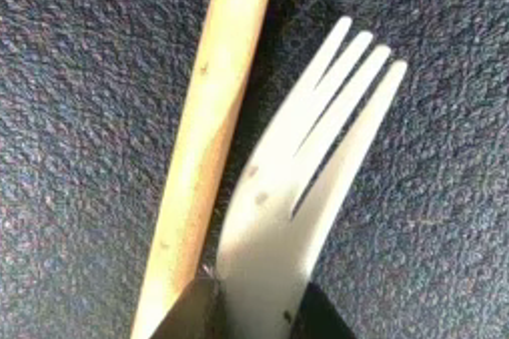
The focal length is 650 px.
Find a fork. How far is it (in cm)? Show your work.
Position in the image: (283, 213)
Opposite edges: (228, 207), (325, 240)
Size in pixels = sqrt((325 - 228)^2 + (240 - 207)^2) = 102 px
Real size: about 1.4 cm
Distance = focal length * real size / size in pixels = 650 * 1.4 / 102 = 8.9 cm
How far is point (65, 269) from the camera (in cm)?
10.7
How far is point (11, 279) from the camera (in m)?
0.11
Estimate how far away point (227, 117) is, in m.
0.09
